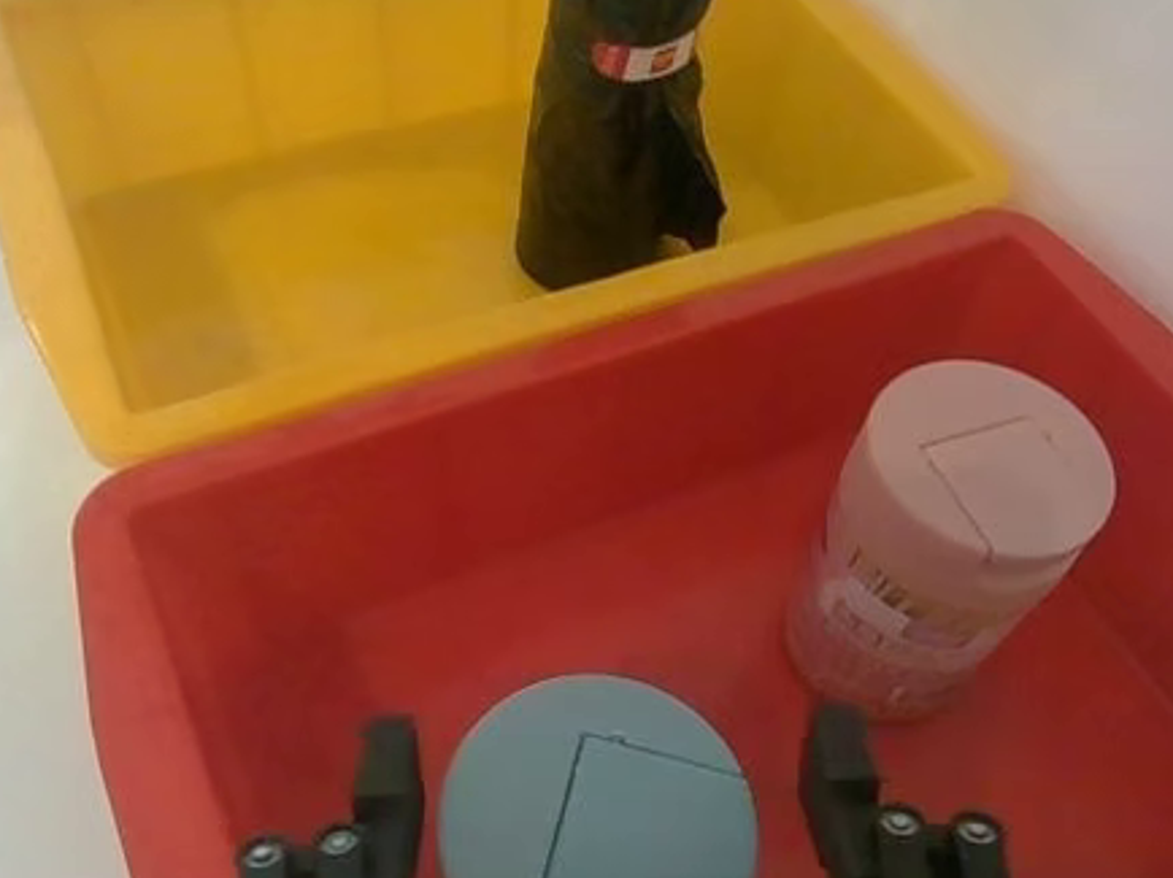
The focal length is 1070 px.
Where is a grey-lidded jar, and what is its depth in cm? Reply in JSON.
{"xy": [593, 825], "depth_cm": 15.7}
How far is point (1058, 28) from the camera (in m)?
0.265
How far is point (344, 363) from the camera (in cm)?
22.1
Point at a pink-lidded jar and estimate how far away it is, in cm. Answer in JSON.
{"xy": [955, 538], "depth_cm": 19.4}
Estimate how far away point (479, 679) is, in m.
0.255
